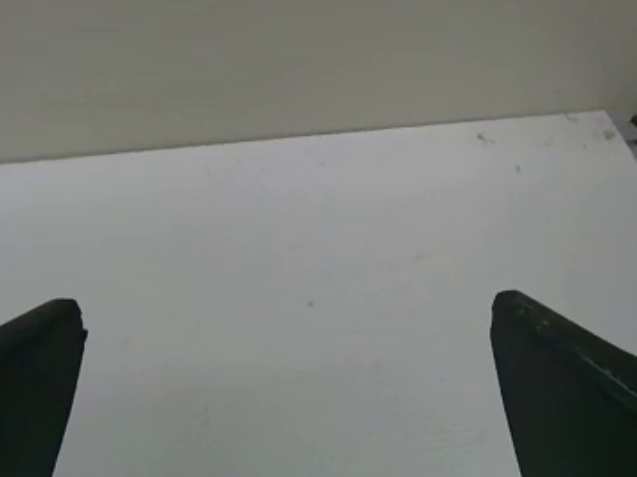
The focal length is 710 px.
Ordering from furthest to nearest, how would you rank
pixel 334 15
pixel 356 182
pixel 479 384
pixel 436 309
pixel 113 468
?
1. pixel 356 182
2. pixel 334 15
3. pixel 436 309
4. pixel 479 384
5. pixel 113 468

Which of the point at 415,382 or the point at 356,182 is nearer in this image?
the point at 415,382

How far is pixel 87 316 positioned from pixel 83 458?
0.328 feet

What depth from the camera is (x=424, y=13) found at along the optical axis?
493mm

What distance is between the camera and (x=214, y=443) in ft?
1.299

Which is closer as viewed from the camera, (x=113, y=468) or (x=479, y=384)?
(x=113, y=468)

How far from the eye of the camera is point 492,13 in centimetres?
49.8

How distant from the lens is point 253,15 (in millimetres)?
482

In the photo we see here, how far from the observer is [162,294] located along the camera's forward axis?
0.469 metres

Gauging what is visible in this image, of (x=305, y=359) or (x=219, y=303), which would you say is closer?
(x=305, y=359)

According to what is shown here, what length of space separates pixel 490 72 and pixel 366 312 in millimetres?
216

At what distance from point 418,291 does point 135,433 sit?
0.641 ft

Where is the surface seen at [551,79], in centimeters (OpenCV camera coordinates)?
(18.0, -12.3, 54.6)

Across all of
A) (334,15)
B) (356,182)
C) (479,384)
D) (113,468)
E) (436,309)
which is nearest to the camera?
(113,468)

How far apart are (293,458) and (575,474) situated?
0.302 metres

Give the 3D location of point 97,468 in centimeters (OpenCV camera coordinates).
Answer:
(-12.0, 12.6, 38.8)

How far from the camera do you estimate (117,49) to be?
1.610 ft

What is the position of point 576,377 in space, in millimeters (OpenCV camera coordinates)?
(37, 20, 101)

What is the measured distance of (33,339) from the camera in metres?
0.123

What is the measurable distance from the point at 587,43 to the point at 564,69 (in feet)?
0.081

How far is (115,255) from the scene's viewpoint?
1.622 feet

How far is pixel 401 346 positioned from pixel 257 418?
9.7cm

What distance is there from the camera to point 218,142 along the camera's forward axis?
1.845ft
